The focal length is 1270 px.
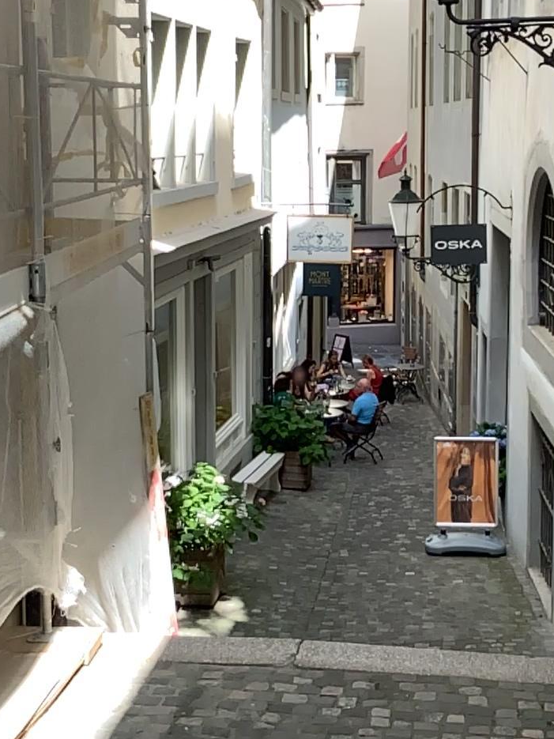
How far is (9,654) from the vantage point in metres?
4.76

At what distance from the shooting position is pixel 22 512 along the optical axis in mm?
4944

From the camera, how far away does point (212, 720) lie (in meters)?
4.75

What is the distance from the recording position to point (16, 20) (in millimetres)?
4862
